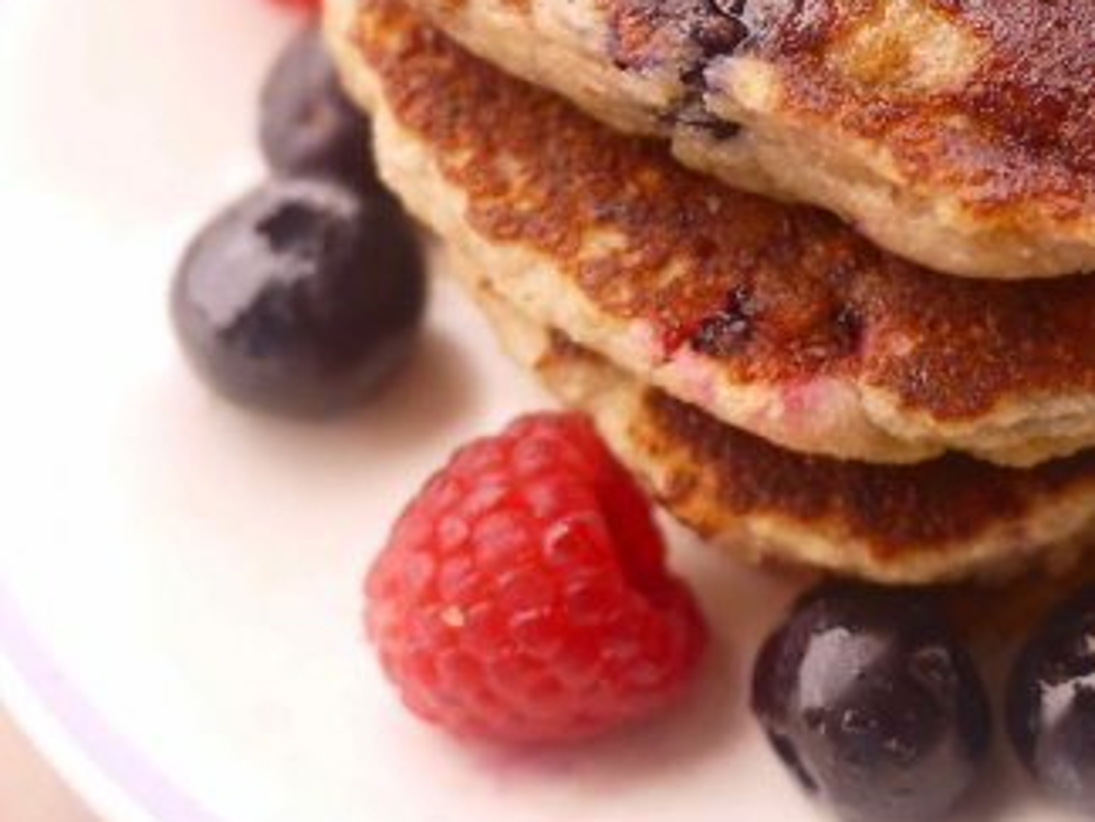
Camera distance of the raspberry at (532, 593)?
0.24m from the camera.
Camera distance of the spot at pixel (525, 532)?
0.24m from the camera.
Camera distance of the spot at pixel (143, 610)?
0.25m from the camera.
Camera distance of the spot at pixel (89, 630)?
0.24m from the camera.
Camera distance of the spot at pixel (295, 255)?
0.26m from the camera.
